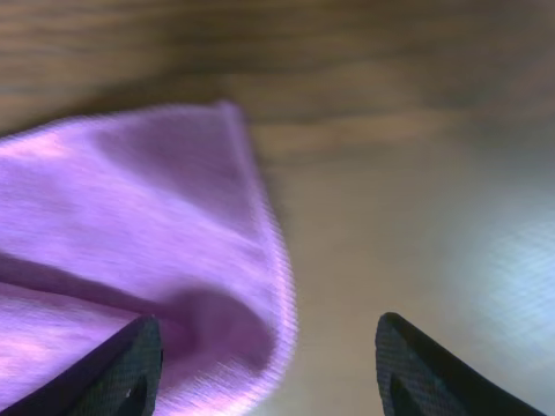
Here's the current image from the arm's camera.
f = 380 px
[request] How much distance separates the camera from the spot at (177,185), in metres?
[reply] Approximately 0.170m.
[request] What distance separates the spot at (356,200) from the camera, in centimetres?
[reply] I'd estimate 21.0cm.
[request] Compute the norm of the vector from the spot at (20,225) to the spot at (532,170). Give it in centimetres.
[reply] Estimated: 29.3cm.
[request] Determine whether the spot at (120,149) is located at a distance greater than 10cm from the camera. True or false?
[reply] true
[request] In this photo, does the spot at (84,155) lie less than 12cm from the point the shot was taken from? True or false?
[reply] false
